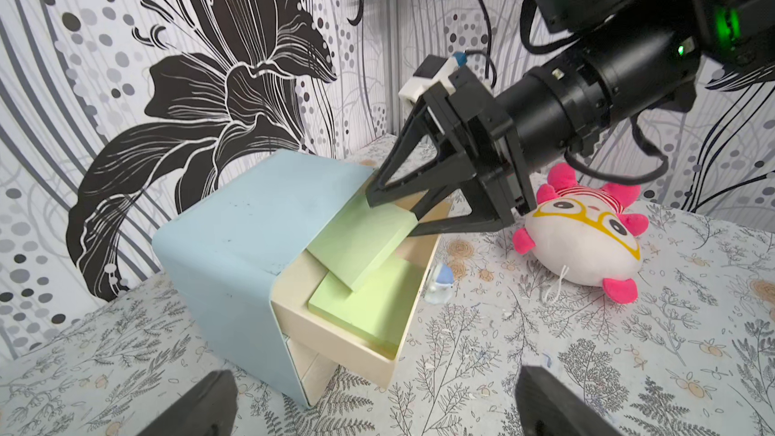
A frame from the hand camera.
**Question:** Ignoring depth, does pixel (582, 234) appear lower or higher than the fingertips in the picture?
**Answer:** higher

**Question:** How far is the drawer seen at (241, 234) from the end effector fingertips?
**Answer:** 18.1 cm

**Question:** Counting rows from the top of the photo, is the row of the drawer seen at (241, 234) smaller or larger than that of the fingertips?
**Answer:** smaller

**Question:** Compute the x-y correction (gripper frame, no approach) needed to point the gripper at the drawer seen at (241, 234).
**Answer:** 10.3 cm left, then 3.9 cm down

